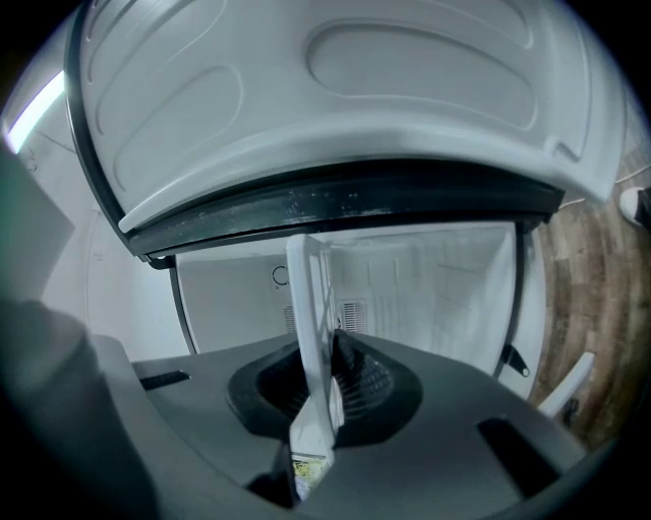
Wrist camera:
* **the shelf at (314, 355) depth from viewpoint:** 2.8 inches
* **d(the point at (398, 280), the shelf at (314, 355)):** 11.5 inches
* **the point at (223, 344) distance from lens:** 7.8 inches
* **front-most of the point at (305, 317), the point at (364, 278):** the point at (305, 317)
* **the point at (349, 268) distance from lens:** 13.1 inches
* **the point at (398, 280) z-depth:** 12.4 inches
* **shallower of the point at (376, 370) and the point at (274, 307):** the point at (376, 370)
